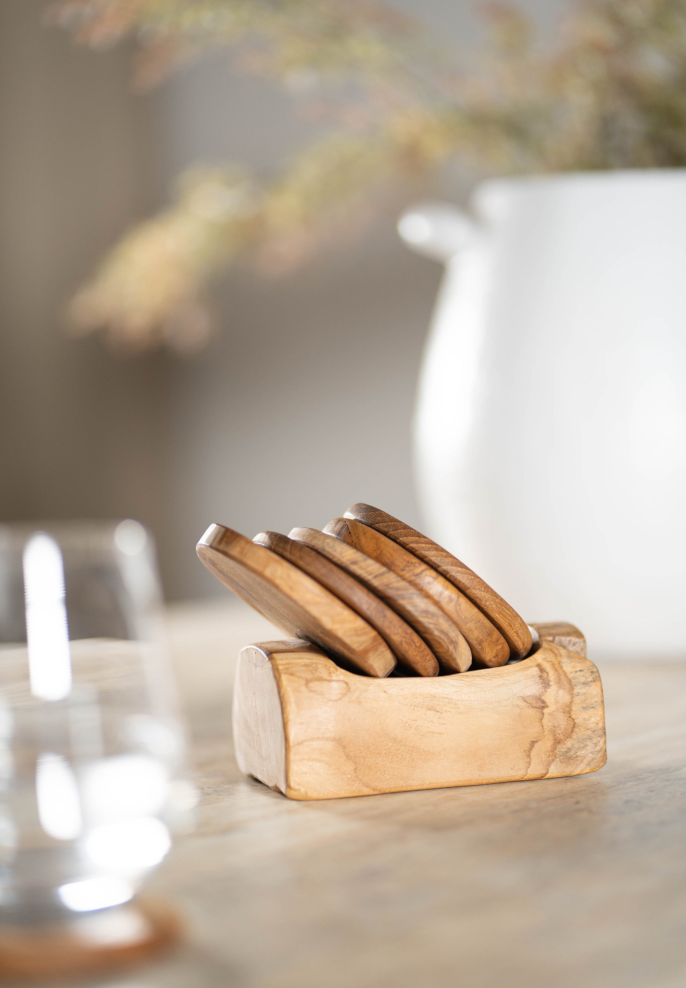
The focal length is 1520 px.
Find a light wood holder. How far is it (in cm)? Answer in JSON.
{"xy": [414, 721], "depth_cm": 55.7}
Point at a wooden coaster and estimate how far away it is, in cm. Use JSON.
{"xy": [294, 600], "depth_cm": 52.9}
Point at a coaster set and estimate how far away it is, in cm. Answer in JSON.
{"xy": [397, 667], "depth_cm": 58.0}
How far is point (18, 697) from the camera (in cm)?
43.4
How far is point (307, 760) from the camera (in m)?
0.55
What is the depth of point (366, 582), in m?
0.55
